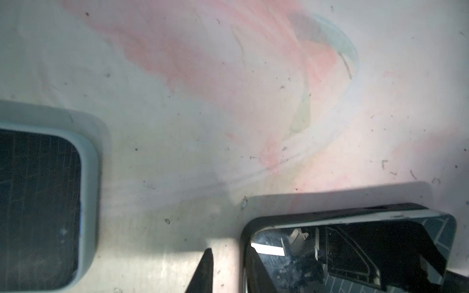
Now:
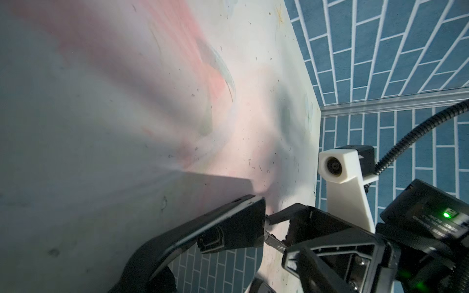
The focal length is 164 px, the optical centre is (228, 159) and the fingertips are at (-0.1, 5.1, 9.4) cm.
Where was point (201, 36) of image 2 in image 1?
[298, 8]
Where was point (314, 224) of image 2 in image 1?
out of view
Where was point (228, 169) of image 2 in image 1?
[336, 173]
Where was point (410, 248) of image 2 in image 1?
out of view
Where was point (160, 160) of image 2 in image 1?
[241, 161]
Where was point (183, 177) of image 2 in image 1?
[266, 180]
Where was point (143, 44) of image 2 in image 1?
[225, 52]
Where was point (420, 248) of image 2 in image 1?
out of view
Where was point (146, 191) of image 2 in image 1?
[227, 189]
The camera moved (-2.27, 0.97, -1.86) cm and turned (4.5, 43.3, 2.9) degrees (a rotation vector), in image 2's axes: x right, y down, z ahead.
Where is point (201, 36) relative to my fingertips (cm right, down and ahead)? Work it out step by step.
Same point in image 1: (298, 8)
Lens distortion: small
Without the rotation = (298, 8) rotated by (-4.5, -43.3, -2.9) degrees = (160, 31)
Parallax in x = 160 - 201 = -41 px
Pixels from centre = 160 - 228 = -68 px
Depth = (focal length × move right - pixels from centre × move ahead) / parallax = (164 × (-2.27) - (-68) × (-1.86)) / (-41) = (-372.28 - 126.48) / (-41) = -498.76 / (-41) = 12.2 cm
Right of the camera ≈ -2.0 cm
Down from the camera ≈ -8.6 cm
From the fingertips = (right, down, depth) - fingertips = (-2.0, -8.6, 12.2) - (-0.1, 5.1, 9.4) = (-1.9, -13.7, 2.8) cm
Between the fingers? no
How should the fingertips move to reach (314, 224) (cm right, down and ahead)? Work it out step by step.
Same point in image 1: out of view, so can't triangulate
Depth ≈ 18.1 cm
Right of the camera ≈ 9.6 cm
Down from the camera ≈ 6.7 cm
From the fingertips = (right, down, depth) - fingertips = (9.6, 6.7, 18.1) - (-0.1, 5.1, 9.4) = (9.7, 1.6, 8.7) cm
Between the fingers? no
